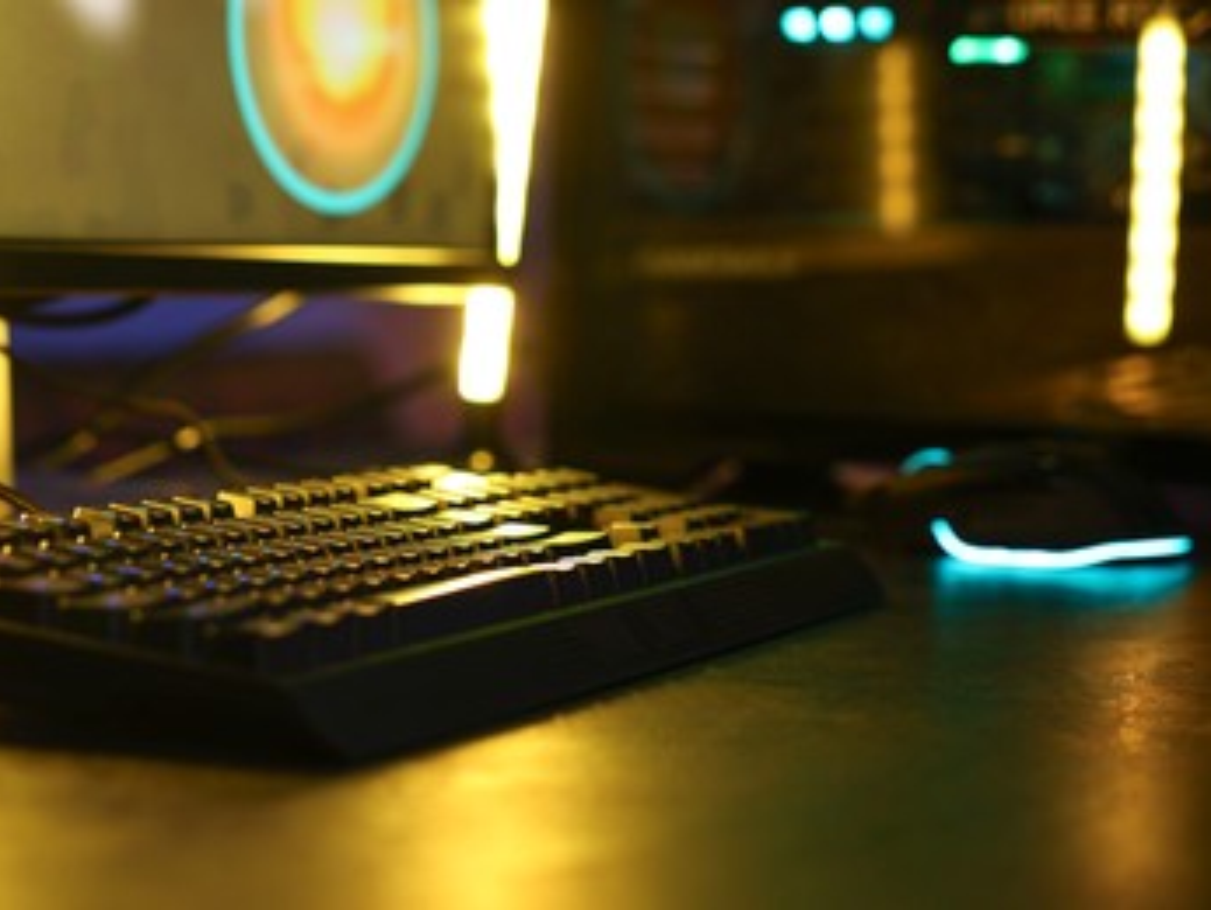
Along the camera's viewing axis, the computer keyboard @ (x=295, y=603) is 3.7 ft out.
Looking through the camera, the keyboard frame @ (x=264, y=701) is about 3.6 ft away.
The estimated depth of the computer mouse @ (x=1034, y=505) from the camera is 5.0 ft.
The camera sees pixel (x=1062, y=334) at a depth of 5.5 ft.
